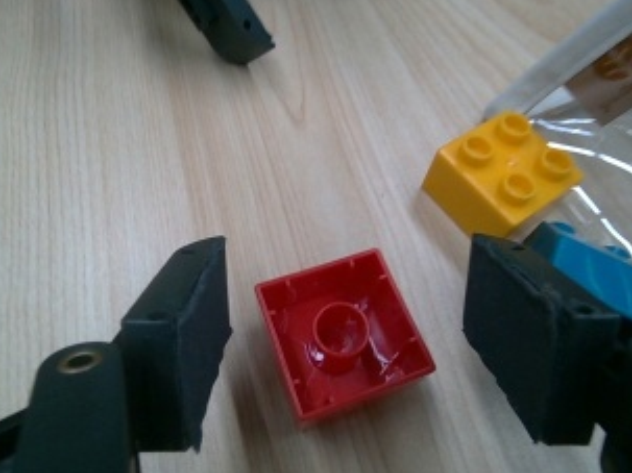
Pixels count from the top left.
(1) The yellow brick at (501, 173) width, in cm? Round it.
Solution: Close to 4 centimetres.
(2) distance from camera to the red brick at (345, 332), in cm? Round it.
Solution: About 11 centimetres.
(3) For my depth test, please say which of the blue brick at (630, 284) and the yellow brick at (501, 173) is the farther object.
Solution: The yellow brick, by depth.
